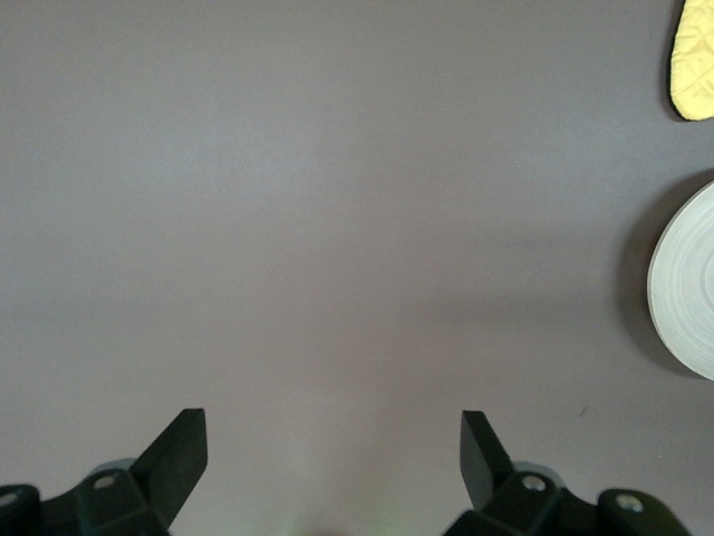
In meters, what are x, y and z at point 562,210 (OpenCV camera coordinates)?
(0.276, -0.085, 0.588)

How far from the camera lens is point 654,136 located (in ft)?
1.86

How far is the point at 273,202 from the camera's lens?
1.972ft

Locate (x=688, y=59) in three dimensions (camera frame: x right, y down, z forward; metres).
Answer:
(0.407, -0.264, 0.532)

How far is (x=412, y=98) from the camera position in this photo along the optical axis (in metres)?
0.57

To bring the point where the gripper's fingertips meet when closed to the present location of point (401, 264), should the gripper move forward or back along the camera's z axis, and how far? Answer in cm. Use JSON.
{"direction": "forward", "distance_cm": 44.5}

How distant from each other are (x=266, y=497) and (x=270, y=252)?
0.40 meters

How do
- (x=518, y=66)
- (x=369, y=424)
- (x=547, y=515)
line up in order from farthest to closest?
1. (x=369, y=424)
2. (x=518, y=66)
3. (x=547, y=515)

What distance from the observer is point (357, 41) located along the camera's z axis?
559 millimetres

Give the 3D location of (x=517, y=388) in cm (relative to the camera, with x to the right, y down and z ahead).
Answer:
(23.1, 17.0, 63.7)

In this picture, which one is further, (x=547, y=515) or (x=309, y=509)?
(x=309, y=509)

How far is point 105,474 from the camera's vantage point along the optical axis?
4.25 inches

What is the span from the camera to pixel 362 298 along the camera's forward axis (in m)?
0.62

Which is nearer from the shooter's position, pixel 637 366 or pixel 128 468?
pixel 128 468

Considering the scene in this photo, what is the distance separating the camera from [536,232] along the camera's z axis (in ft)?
1.95

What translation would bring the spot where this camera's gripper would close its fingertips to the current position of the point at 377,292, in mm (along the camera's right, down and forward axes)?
(35, -35, 454)

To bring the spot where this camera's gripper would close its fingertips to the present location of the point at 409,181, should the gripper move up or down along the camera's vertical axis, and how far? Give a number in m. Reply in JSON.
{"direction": "up", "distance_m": 0.186}

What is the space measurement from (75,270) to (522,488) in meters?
0.70

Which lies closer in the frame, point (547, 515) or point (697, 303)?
point (547, 515)

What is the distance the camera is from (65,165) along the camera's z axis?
605 mm

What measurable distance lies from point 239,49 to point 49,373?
56.2 centimetres

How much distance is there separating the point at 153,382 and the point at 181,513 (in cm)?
22.9

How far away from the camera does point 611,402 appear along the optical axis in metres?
0.64

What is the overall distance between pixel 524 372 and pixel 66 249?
0.69 meters

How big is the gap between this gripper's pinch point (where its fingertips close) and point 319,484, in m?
0.58

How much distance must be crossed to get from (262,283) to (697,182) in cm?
61.0

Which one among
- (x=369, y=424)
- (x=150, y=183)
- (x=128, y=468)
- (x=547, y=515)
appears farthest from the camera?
(x=369, y=424)
